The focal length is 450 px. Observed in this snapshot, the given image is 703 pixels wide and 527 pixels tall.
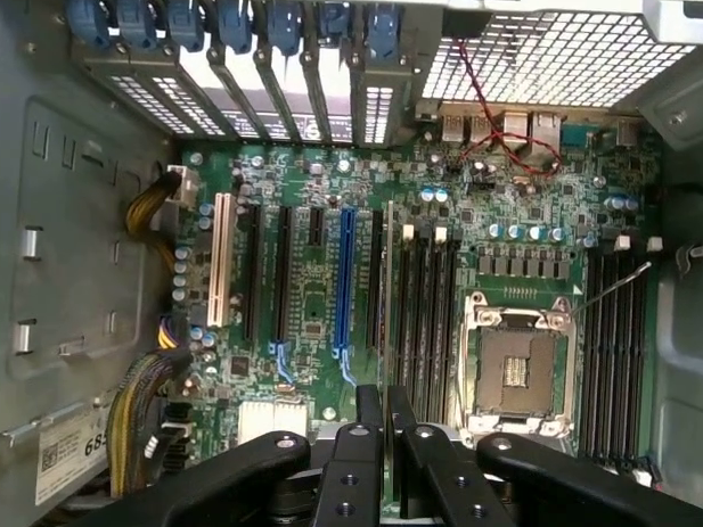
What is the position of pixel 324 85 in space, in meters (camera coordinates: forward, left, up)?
(0.213, 0.013, 0.084)

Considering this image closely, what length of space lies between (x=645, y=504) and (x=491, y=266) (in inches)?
8.86

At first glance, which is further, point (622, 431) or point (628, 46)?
point (622, 431)

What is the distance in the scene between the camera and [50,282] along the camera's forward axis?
0.192 m

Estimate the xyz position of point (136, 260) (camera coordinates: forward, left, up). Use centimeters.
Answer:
(26.5, 12.8, 0.2)

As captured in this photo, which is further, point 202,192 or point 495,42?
point 202,192

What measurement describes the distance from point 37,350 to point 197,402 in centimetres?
12.9

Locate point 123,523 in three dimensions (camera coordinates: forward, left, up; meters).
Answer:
(0.072, 0.038, -0.043)

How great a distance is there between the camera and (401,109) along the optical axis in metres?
0.236

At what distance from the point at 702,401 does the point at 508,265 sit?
0.430 ft

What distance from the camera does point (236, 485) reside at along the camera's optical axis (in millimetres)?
87

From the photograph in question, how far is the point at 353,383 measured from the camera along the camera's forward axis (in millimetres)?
296

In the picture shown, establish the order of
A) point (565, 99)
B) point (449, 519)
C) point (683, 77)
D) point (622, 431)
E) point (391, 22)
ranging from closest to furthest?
1. point (449, 519)
2. point (391, 22)
3. point (683, 77)
4. point (565, 99)
5. point (622, 431)

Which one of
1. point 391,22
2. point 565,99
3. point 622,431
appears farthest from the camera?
point 622,431

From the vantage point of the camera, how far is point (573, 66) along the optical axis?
218mm

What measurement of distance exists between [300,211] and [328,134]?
0.053 m

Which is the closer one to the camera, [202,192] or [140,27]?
[140,27]

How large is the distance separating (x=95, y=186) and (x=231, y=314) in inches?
4.61

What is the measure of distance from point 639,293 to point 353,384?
7.73 inches

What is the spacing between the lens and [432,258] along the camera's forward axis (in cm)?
29.6

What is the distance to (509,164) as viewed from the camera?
0.301m

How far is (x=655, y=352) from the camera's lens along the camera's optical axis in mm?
293

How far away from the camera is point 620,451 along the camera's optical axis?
289 millimetres
